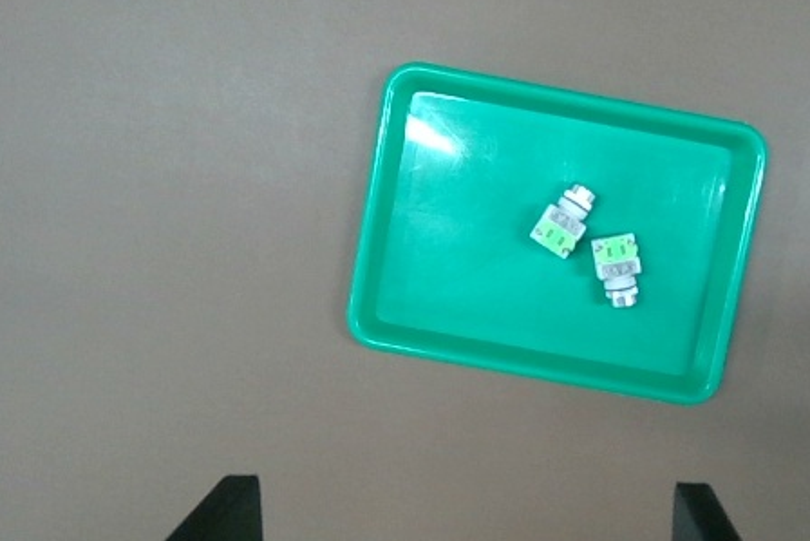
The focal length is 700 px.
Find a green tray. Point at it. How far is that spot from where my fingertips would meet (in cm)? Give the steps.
Where the fingertips would meet: pixel (467, 524), depth ~ 16.4 cm
Green tray: pixel (456, 286), depth ~ 64.2 cm
Forward = object depth - fingertip depth = 64.2 - 16.4 = 47.8 cm
Right of the fingertips ~ -4.0 cm
Down from the fingertips ~ -3.7 cm
Distance = sqrt(forward**2 + right**2 + down**2) = sqrt(47.8**2 + (-4.0)**2 + (-3.7)**2) = 48.1 cm
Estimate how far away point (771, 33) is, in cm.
62.0
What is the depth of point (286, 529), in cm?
66.3
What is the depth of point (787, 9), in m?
0.618
